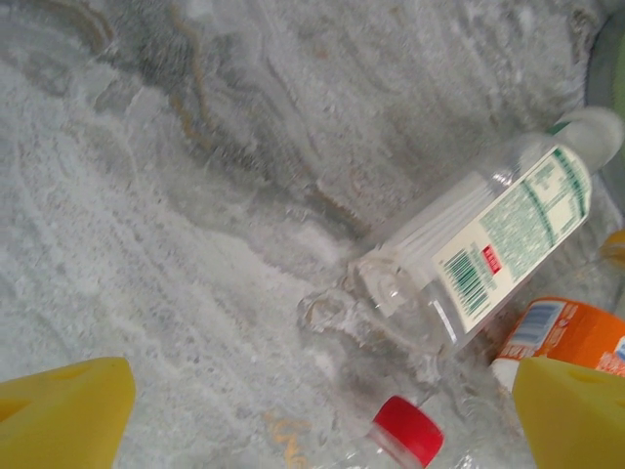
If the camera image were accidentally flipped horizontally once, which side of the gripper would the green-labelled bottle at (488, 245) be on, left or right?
left

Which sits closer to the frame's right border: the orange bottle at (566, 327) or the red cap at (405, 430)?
the orange bottle

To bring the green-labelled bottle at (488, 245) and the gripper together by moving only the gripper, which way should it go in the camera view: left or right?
right

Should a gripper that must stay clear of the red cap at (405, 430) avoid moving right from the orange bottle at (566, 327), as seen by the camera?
no

